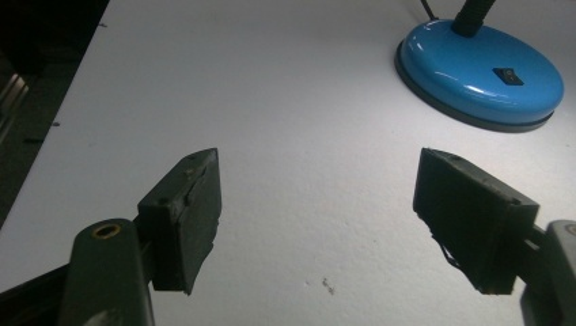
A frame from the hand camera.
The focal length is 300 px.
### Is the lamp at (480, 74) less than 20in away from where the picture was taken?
Yes

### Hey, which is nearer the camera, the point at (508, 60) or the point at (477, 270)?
The point at (477, 270)

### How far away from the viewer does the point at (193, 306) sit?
5.2in

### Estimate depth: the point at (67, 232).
5.7in

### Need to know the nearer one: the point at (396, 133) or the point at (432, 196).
The point at (432, 196)

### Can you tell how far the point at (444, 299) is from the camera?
5.8in

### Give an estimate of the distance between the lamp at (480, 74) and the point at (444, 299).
7.4in

